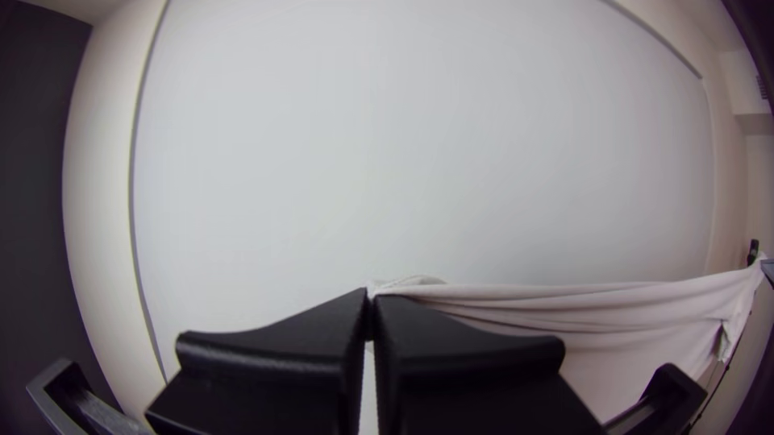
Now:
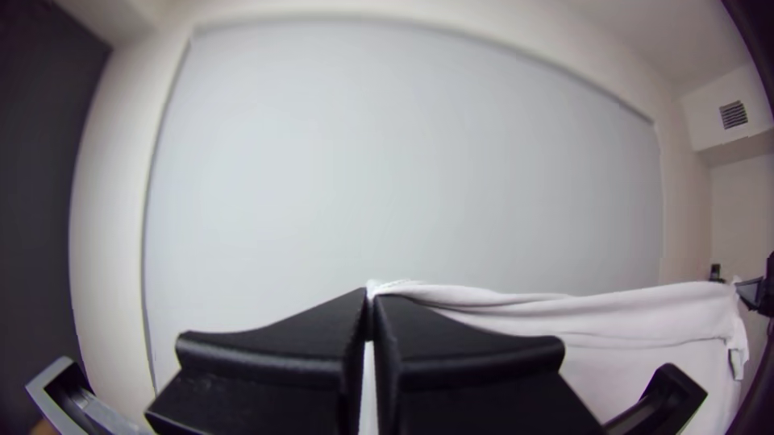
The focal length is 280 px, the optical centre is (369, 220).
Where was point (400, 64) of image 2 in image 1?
out of view
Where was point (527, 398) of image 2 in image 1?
on the gripper
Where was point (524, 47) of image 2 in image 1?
out of view
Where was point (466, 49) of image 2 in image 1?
out of view
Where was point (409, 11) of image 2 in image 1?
out of view
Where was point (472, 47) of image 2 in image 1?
out of view
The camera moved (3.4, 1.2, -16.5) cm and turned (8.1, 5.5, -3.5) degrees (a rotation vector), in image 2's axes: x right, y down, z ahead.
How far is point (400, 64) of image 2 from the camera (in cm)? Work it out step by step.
In image 1: out of view, so can't triangulate
Estimated depth ≈ 63.2 cm
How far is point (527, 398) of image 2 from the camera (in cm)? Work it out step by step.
In image 1: it moves with the camera, so can't triangulate
Estimated depth ≈ 3.2 cm
